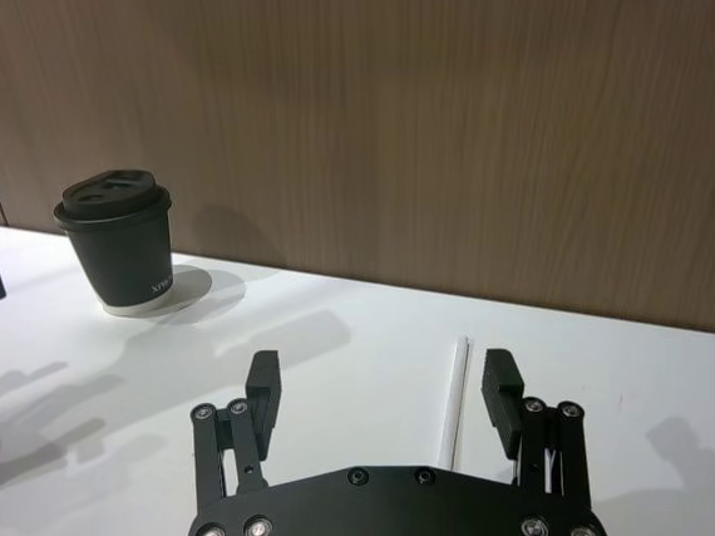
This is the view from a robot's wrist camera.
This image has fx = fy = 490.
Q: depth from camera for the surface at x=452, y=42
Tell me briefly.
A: Estimated at 34.9 cm.
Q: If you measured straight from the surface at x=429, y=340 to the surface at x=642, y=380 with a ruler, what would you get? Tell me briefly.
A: I'd say 15.3 cm.
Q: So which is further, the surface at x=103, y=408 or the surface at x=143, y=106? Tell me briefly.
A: The more distant is the surface at x=143, y=106.
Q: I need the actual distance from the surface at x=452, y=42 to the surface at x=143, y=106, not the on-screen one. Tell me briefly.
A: 28.8 cm or so.
